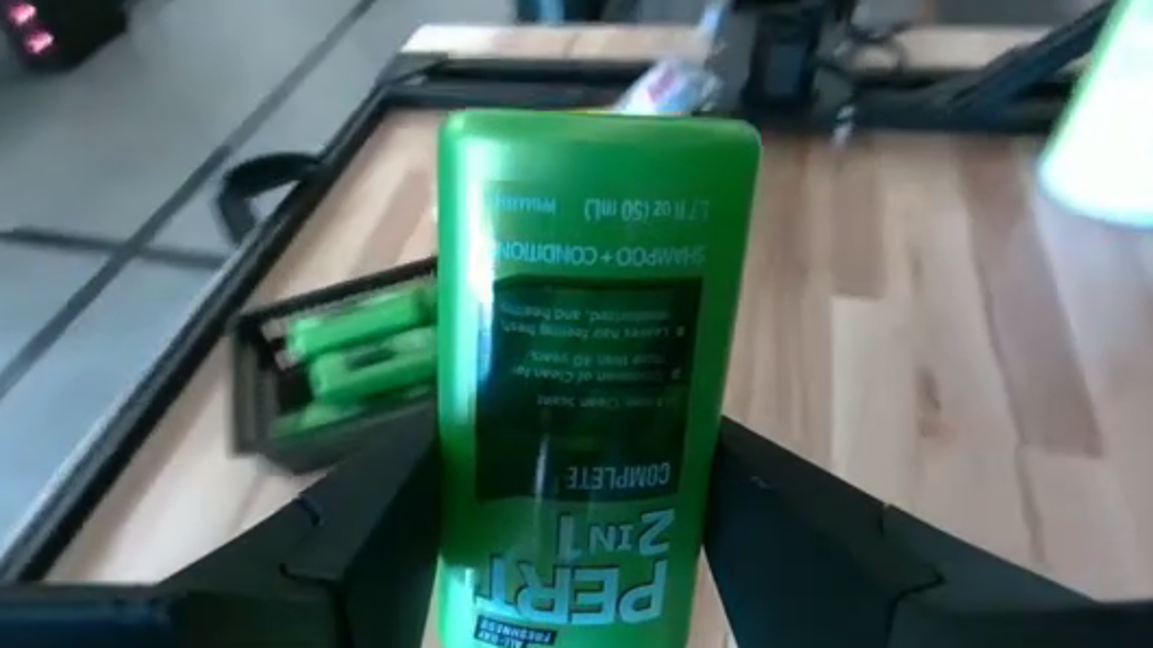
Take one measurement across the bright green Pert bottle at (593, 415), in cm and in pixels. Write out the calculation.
True size ≈ 3.5 cm
Endpoints: (438, 413), (718, 418)
Size in pixels = √((718 − 438)² + (418 − 413)²) = 280 px
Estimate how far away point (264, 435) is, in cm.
40.5
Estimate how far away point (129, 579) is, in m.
0.385
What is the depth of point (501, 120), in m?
0.077
